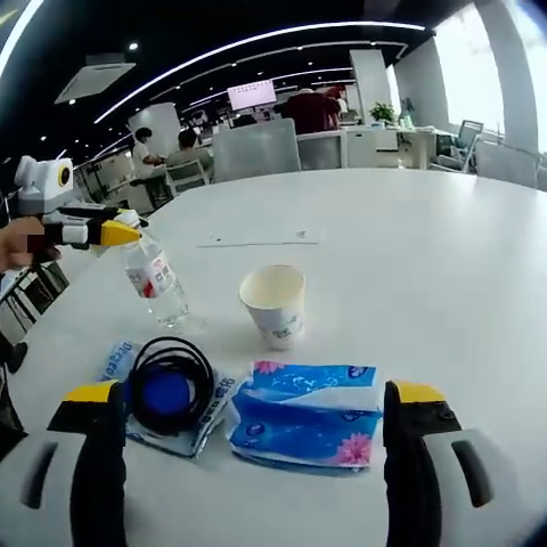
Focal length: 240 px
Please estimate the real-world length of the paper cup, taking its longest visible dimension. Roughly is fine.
0.10 metres or so.

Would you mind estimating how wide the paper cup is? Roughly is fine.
0.06 metres or so.

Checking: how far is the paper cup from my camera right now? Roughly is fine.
Depth: 0.28 metres.

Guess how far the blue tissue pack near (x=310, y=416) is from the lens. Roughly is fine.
That's 0.18 metres.

